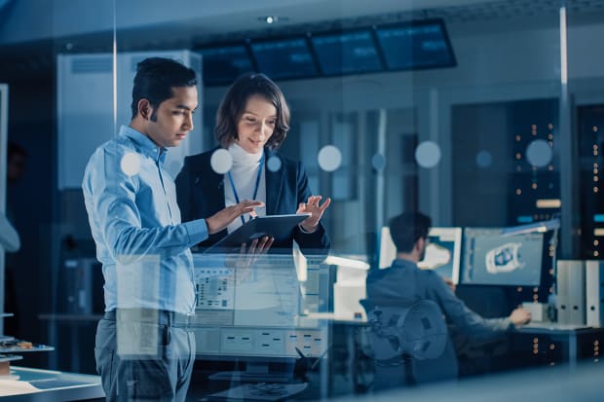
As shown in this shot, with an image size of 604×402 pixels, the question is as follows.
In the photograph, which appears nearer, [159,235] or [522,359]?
[159,235]

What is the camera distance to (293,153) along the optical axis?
374 cm

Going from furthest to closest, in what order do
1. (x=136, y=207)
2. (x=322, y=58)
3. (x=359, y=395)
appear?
(x=322, y=58) → (x=359, y=395) → (x=136, y=207)

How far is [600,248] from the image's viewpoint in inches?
204

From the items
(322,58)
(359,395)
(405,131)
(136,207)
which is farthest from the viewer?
(405,131)

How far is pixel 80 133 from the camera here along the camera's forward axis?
5.41 metres

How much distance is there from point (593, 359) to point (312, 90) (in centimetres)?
199

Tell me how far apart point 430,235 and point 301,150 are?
1556 mm

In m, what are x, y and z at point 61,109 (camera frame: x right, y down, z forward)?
(-1.66, -0.63, 6.22)

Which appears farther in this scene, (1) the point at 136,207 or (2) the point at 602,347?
(2) the point at 602,347

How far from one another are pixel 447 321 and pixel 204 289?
5.99 ft

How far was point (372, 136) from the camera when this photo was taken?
639 centimetres

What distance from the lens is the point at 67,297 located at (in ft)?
21.6

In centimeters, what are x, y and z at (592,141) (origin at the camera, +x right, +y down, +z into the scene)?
(176, -36, 545)

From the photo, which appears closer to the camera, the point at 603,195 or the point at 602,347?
the point at 602,347

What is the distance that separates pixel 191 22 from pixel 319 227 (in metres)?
1.96

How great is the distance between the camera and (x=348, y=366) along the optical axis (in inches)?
184

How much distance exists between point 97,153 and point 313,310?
41.4 inches

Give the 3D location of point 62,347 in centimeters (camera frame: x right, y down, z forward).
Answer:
(-189, 116, 711)

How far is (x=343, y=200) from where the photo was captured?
17.2 ft

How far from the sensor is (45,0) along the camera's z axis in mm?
6391

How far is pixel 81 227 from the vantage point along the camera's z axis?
487 cm

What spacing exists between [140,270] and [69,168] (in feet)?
8.98
